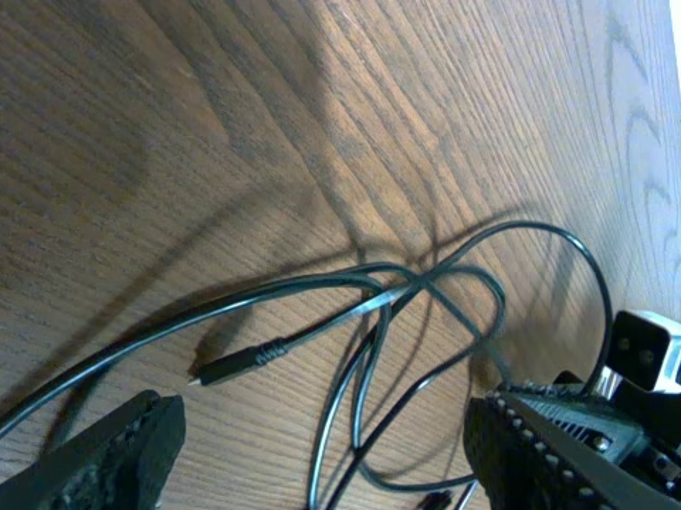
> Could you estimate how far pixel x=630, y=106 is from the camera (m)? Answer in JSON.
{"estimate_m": 0.390}
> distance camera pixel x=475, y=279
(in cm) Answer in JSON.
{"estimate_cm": 27.7}
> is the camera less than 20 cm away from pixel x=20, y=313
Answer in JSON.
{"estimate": true}
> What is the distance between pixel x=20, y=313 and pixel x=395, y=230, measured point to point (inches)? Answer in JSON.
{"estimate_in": 5.9}
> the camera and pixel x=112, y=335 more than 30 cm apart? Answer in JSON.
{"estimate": false}
